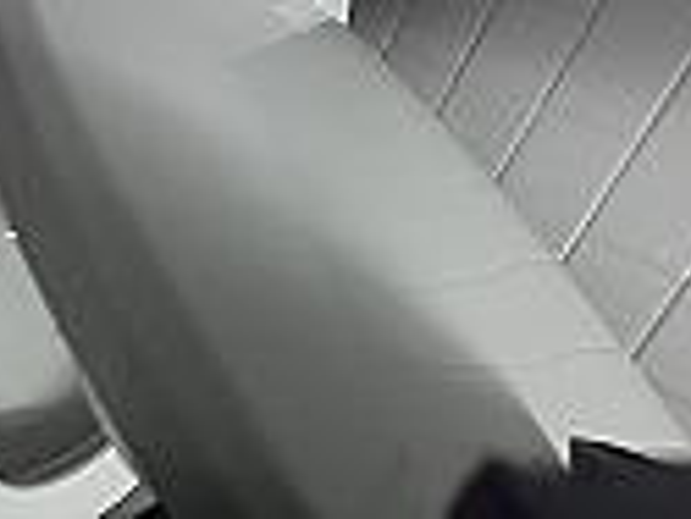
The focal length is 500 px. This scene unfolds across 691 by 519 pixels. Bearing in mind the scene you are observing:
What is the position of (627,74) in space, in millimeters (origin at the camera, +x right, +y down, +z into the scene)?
(238, -157, 430)

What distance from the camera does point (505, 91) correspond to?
0.471 m

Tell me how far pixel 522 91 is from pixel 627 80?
8.3 centimetres

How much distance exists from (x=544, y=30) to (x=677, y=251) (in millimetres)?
225

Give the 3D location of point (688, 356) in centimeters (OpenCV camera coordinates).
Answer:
(26.6, 7.5, 39.1)

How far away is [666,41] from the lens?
1.373 ft

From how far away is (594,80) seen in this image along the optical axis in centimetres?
44.1

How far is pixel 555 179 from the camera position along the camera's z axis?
0.453 meters

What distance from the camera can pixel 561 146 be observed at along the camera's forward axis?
45.2 centimetres

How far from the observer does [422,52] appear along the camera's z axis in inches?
19.95

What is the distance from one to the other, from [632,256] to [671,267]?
0.028 metres

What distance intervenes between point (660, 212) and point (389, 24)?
1.035 ft

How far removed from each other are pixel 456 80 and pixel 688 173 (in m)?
0.216

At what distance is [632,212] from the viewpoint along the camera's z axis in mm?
425

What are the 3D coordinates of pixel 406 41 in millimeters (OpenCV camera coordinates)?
(62, -224, 515)

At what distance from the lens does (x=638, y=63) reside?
1.400 ft

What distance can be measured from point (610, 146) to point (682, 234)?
9.3 cm

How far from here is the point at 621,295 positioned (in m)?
0.422
